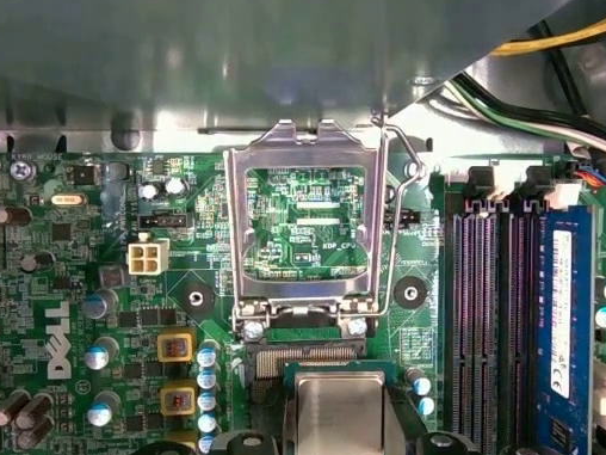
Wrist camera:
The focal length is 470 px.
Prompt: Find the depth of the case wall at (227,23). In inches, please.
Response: ~2.6 inches

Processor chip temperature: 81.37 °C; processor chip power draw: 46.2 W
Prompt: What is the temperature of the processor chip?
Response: The processor chip's temperature is 81.37 °C.

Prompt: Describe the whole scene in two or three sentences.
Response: The photo looks down on a green circuit board inside a computer, with an open metal bracket standing up near the middle and a square silver chip at the bottom. Memory slots are on the right, one of them holding a blue module, and coloured cables run across the top right corner. Small capacitors and other components cover the left side, and a large grey metallic surface fills the top.

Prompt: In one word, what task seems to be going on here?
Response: Assembly

